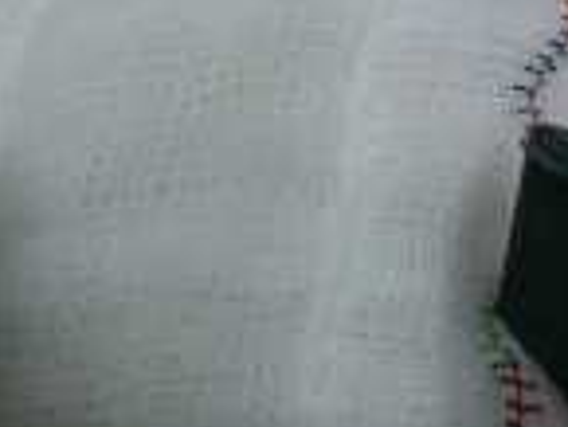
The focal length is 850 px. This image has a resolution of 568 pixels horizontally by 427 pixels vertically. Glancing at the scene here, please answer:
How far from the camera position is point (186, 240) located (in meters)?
0.093

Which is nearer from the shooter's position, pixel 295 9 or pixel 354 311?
pixel 354 311

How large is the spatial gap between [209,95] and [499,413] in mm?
50

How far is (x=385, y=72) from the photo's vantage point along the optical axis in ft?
0.337

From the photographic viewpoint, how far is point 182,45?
0.117 m

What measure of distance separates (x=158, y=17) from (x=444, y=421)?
0.214 feet

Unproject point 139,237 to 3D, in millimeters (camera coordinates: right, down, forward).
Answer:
(-16, 3, 94)

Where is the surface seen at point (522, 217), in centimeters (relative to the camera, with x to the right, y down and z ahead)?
(2.4, 0.0, 9.1)

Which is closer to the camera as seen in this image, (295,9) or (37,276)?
(37,276)

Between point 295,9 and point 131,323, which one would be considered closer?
point 131,323

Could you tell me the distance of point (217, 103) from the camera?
10.5 centimetres

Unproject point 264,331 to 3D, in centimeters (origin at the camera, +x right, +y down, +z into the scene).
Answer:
(-0.2, 1.2, 9.1)

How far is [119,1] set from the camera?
0.121m

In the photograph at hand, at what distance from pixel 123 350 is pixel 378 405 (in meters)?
0.030

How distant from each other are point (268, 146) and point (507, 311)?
32 mm

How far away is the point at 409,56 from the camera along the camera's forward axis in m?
0.103

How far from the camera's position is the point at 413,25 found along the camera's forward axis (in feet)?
0.368

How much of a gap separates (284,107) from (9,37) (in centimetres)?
4.3

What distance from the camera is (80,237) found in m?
0.093

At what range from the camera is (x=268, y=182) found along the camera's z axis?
97mm

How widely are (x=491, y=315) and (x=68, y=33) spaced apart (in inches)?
2.70
